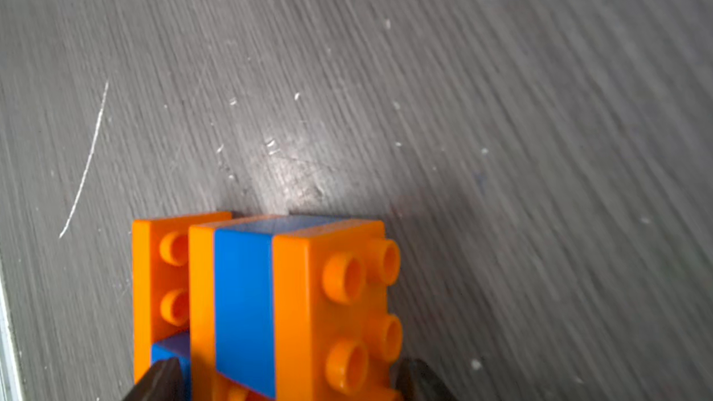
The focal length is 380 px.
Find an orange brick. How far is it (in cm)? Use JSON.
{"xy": [337, 264], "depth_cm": 7.5}
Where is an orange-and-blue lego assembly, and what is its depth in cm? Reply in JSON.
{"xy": [291, 337], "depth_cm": 7.4}
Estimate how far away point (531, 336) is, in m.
0.087
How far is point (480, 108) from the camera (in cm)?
9.4
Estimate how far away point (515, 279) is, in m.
0.089
